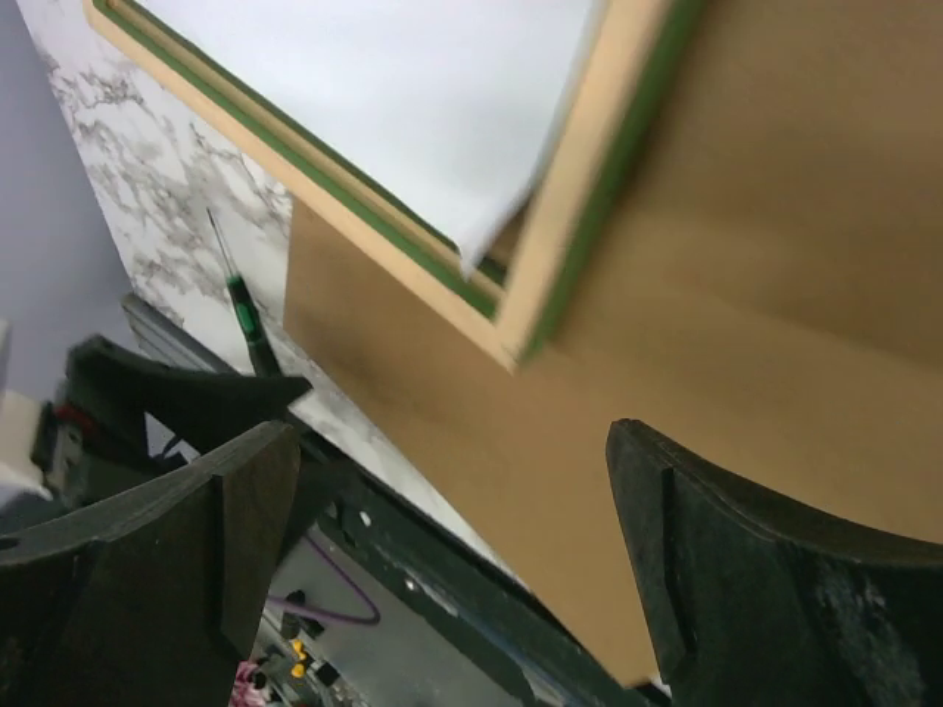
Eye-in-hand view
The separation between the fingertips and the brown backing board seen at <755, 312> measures 9.9 centimeters.
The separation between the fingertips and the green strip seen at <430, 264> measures 10.5 centimeters.
